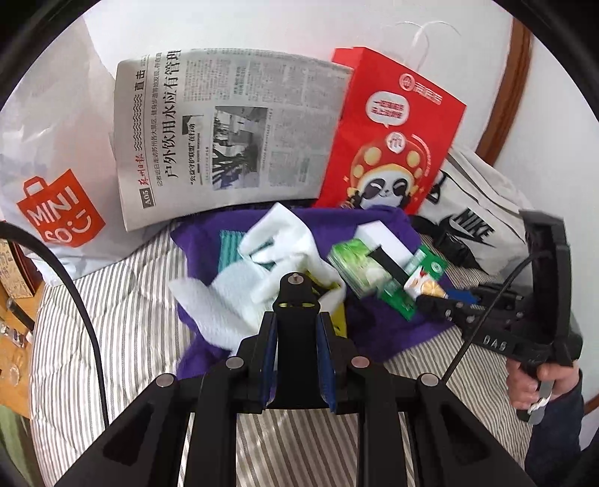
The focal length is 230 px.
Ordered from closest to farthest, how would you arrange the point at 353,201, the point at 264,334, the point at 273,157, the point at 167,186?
the point at 264,334, the point at 167,186, the point at 273,157, the point at 353,201

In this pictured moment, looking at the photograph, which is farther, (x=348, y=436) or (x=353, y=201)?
(x=353, y=201)

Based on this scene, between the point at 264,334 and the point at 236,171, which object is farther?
the point at 236,171

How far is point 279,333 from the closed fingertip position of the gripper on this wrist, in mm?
18

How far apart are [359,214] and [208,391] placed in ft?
1.088

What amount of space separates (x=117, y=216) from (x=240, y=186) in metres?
0.155

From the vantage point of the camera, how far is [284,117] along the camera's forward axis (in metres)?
0.233

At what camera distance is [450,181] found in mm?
354

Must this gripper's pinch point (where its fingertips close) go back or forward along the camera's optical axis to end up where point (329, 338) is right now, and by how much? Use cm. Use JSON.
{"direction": "back", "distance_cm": 3.6}

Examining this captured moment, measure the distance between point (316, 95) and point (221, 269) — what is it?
23.2 centimetres

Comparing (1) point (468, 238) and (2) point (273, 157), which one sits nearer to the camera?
(2) point (273, 157)

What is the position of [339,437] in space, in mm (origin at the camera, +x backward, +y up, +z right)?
(-163, -165, 41)

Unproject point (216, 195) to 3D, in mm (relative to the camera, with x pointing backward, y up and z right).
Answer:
(-264, 79, -97)

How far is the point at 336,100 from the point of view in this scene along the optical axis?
0.232 metres

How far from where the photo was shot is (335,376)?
0.072m

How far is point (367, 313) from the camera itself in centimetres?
26.1

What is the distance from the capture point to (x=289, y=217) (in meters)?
0.190

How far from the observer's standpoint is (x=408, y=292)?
0.712ft

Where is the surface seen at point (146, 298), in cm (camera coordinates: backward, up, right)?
(-22.2, -4.4, -17.2)

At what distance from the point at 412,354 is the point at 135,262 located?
1.208ft

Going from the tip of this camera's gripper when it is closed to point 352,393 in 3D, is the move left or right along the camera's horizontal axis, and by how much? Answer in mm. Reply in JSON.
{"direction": "right", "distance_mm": 20}

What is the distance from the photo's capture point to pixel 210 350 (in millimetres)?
167

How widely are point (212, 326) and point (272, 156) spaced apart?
0.209 meters

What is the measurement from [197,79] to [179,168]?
4.05 inches

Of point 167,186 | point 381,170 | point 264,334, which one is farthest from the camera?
point 381,170

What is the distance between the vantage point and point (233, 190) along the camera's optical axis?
10.74 inches

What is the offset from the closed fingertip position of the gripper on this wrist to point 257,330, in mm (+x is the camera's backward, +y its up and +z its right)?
(-54, -25, -32)
